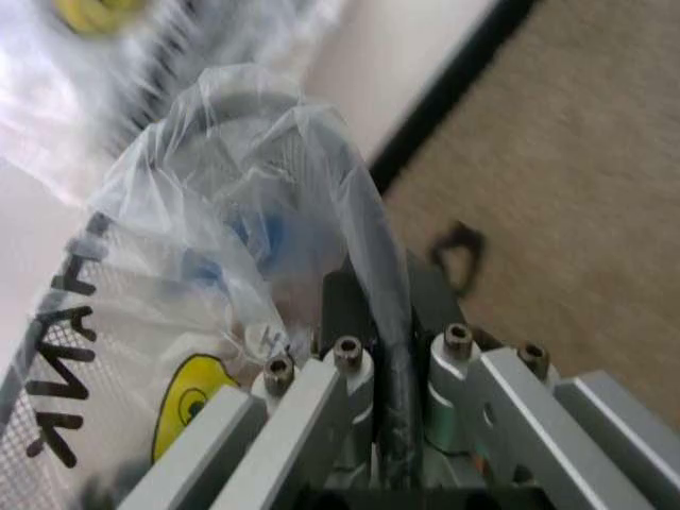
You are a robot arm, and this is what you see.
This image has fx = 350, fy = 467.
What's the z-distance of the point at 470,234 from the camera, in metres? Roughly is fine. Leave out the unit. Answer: 0.39
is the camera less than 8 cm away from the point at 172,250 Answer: No.
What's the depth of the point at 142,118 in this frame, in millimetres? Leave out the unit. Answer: 288
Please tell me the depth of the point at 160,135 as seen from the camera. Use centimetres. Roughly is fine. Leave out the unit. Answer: 16
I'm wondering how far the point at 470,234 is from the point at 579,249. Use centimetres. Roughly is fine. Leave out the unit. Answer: 11
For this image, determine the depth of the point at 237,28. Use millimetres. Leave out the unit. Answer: 297
